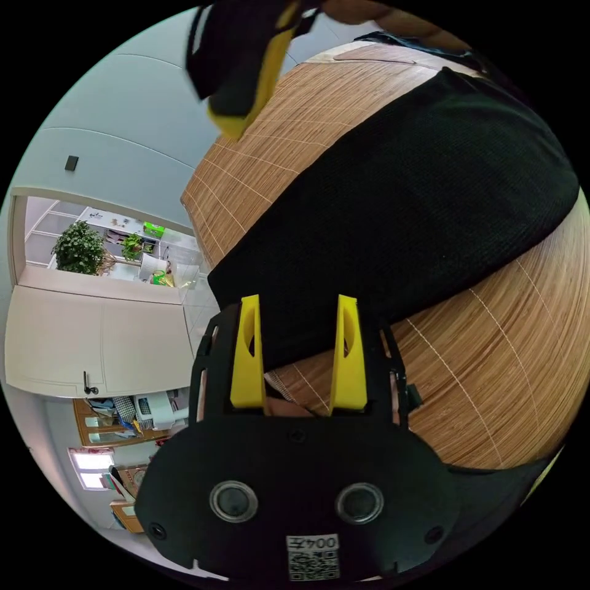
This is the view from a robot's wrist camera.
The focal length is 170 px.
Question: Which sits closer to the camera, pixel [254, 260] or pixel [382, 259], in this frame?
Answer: Pixel [382, 259].

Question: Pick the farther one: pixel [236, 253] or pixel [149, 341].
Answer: Pixel [149, 341].

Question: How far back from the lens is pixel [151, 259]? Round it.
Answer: About 207cm.

